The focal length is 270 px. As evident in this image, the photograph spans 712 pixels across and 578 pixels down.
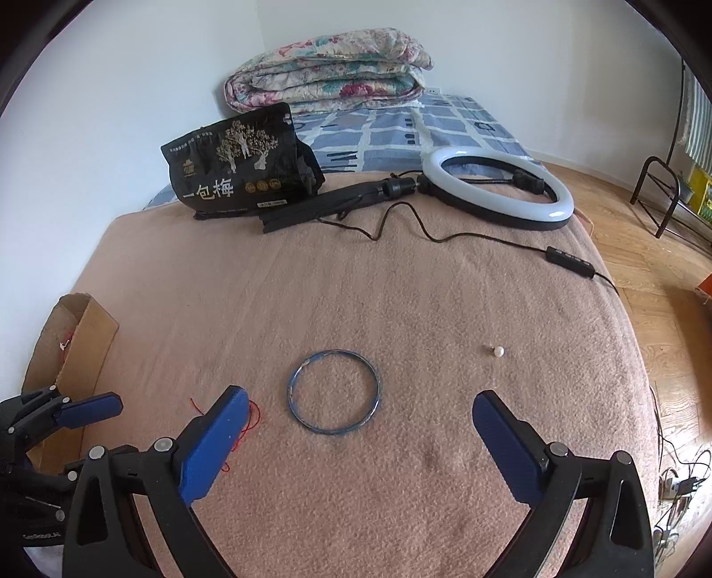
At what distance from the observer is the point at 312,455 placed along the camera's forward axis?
0.563ft

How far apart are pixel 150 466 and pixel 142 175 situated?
83.6 cm

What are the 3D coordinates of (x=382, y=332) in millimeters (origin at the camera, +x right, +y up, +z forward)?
(20, -20, 228)

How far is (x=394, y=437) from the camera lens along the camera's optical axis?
175 mm

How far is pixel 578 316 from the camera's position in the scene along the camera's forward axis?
0.209 m

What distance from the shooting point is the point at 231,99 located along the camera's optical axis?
0.708 meters

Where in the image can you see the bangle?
[335,391]

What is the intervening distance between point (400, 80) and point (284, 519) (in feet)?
3.520

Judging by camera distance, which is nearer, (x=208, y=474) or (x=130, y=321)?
(x=208, y=474)

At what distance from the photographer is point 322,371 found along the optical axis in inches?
8.32

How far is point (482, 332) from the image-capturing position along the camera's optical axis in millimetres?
216

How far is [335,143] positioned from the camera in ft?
1.823

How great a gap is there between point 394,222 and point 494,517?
1.030 ft

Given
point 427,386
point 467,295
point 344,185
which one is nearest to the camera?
point 427,386

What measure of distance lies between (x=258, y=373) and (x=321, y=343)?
2.37 inches

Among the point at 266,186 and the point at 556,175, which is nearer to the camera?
the point at 266,186

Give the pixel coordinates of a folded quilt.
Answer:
(329,67)

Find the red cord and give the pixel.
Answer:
(252, 418)

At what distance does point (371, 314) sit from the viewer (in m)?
0.241

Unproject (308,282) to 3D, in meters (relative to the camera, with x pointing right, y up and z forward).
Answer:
(-0.050, 0.027, 0.273)
